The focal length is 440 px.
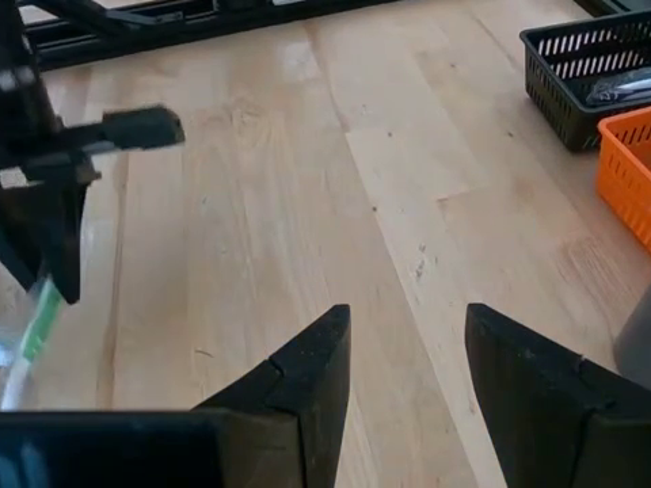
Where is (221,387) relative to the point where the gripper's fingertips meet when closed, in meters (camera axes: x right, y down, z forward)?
(-0.081, 0.065, 0.155)

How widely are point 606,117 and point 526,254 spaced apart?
0.386ft

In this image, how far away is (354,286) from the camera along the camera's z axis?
29.1cm

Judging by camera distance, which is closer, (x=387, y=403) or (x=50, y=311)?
(x=387, y=403)

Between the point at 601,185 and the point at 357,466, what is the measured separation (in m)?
0.252

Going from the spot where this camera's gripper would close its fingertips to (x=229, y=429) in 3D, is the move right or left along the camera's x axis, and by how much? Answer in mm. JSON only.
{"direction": "left", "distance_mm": 28}

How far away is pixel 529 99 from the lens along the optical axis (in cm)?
38.0

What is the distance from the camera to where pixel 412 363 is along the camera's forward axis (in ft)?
0.833

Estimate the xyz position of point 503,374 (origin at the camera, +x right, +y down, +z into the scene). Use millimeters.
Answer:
(34, 25, 80)

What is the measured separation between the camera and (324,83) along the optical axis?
432 millimetres

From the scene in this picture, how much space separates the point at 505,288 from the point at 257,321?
0.161 meters

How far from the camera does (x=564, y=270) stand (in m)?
0.275

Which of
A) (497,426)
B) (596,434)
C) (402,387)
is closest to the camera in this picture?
(596,434)

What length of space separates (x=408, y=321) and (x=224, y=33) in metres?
0.409

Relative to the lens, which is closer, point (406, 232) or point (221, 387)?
point (221, 387)

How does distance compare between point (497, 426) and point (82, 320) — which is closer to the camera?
point (497, 426)

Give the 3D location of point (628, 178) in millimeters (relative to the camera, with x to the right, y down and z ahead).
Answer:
(194, -42, 263)

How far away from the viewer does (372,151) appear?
0.366 metres

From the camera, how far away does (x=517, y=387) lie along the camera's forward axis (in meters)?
0.074

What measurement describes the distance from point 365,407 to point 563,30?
13.53 inches

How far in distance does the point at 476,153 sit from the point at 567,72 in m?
0.125

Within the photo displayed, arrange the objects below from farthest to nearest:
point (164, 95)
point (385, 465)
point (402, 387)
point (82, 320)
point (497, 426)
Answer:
point (164, 95) > point (82, 320) > point (402, 387) > point (385, 465) > point (497, 426)

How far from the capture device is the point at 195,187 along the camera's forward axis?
36.7 cm

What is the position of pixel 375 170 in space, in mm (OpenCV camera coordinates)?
(41, -60, 353)

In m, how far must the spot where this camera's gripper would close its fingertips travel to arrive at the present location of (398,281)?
0.184

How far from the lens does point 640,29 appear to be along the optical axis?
355 millimetres

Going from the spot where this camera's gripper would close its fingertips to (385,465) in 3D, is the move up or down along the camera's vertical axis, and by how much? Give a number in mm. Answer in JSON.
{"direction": "down", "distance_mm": 96}
